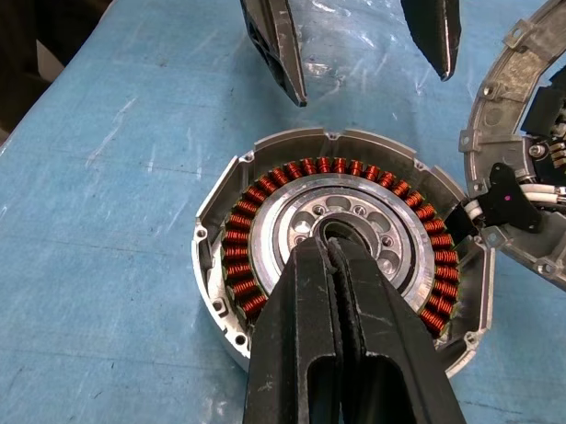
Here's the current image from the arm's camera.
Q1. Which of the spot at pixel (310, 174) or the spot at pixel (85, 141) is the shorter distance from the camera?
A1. The closer one is the spot at pixel (310, 174).

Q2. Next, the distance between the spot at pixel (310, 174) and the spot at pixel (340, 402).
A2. About 8.5 centimeters.

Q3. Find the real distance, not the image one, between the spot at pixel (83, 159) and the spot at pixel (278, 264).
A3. Estimated: 11.0 centimeters.

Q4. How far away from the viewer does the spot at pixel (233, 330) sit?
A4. The camera is 9.6 centimeters from the spot at pixel (233, 330).

